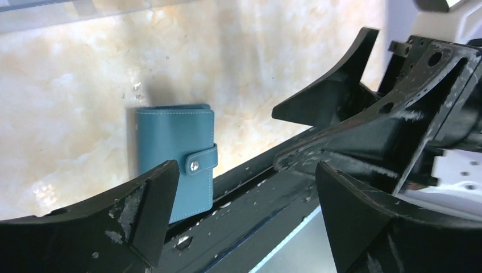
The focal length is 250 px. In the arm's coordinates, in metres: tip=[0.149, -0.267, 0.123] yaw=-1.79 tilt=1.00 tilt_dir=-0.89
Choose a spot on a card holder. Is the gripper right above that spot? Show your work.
Card holder: at (174, 127)
Where the gripper would land: (170, 147)
Error right in the image ≈ 0.005 m
Error up in the image ≈ 0.016 m
Image right, in the arm's axes = (cos(yaw), sin(yaw)) = (cos(-1.79), sin(-1.79)) = (-0.217, -0.976)
Image up, in the arm's axes = (-sin(yaw), cos(yaw)) = (0.976, -0.217)
Move = error right * image right + error up * image up = 0.005 * (-0.217, -0.976) + 0.016 * (0.976, -0.217) = (0.015, -0.008) m
New position = tip + move = (0.149, -0.267) + (0.015, -0.008) = (0.164, -0.275) m
Distance to move = sqrt(0.015^2 + (-0.008)^2) = 0.017 m
Lined up (within 0.02 m)? 0.017 < 0.02, so yes
